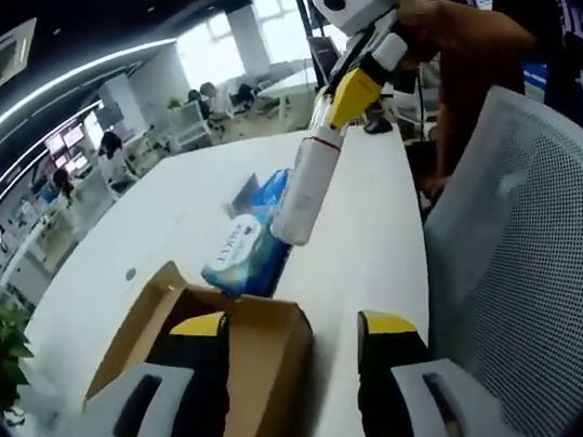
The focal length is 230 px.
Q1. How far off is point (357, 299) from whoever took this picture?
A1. 0.291m

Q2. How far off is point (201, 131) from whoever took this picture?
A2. 2.708m

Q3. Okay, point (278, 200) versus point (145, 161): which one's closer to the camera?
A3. point (278, 200)

